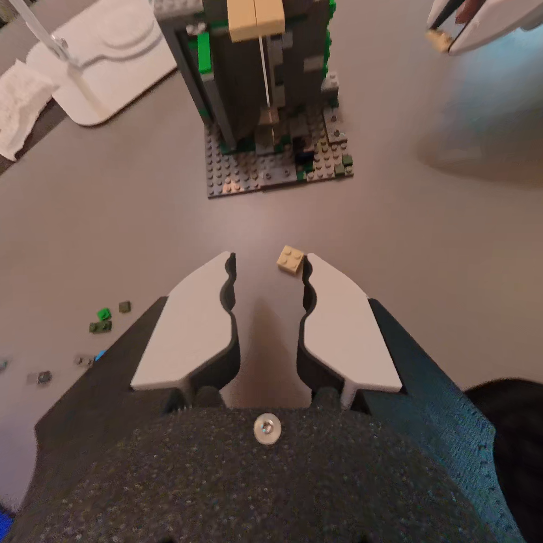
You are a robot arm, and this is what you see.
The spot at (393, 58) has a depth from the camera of 8.7 in.
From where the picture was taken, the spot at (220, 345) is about 2.8 in away.
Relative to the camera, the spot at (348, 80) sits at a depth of 8.7 in.
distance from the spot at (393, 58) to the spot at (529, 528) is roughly 13.9 in
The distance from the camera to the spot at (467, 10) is 5.8 in.
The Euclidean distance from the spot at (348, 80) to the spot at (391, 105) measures 2.0 in.
